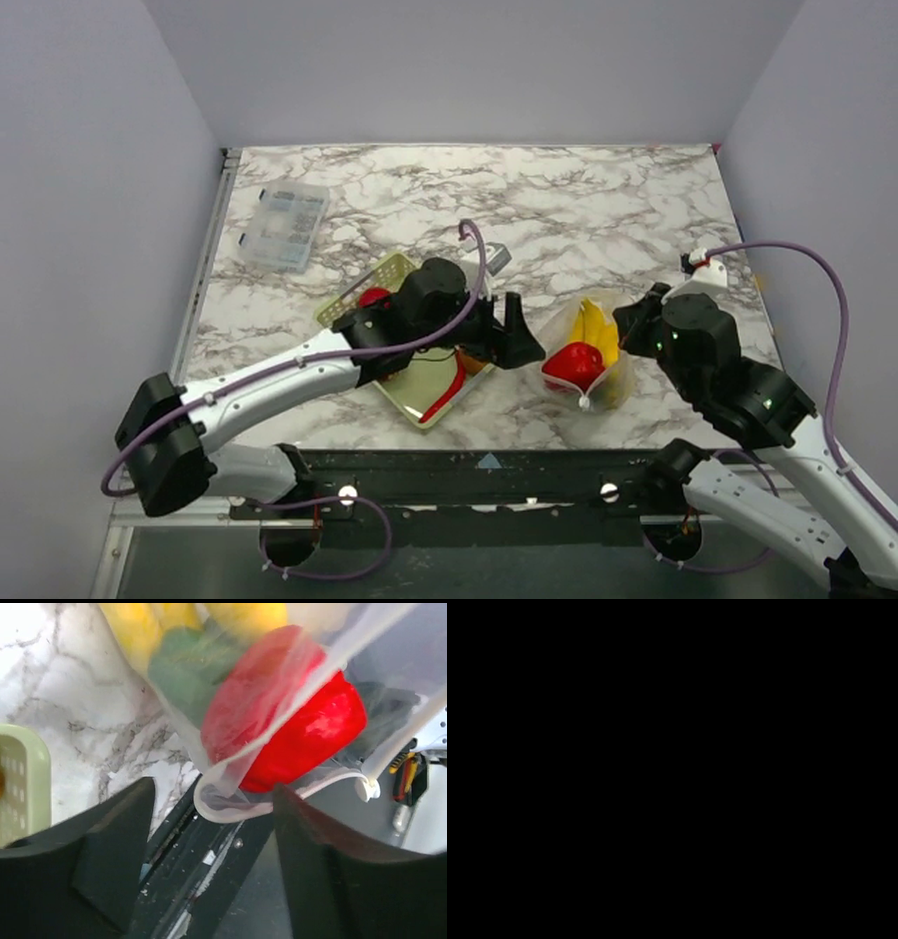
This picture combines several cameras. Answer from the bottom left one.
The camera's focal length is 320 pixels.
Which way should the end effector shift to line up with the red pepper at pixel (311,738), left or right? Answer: Right
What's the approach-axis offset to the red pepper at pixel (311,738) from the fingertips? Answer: 2.5 centimetres
